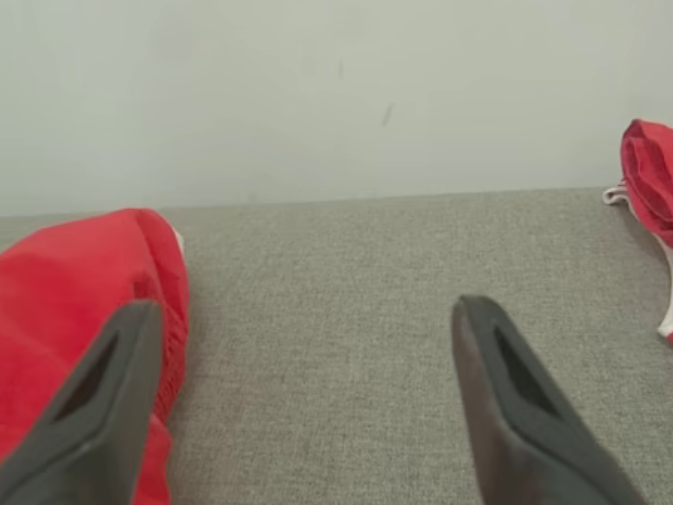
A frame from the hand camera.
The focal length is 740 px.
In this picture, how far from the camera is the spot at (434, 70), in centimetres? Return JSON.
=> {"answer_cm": 53}
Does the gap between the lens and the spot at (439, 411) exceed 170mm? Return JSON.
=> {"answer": true}
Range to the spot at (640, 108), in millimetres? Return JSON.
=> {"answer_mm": 519}
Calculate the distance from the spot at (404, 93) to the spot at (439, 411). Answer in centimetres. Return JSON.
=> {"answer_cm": 35}
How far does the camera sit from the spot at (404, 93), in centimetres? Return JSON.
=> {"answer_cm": 54}
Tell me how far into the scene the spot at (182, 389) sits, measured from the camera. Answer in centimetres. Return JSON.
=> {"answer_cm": 27}
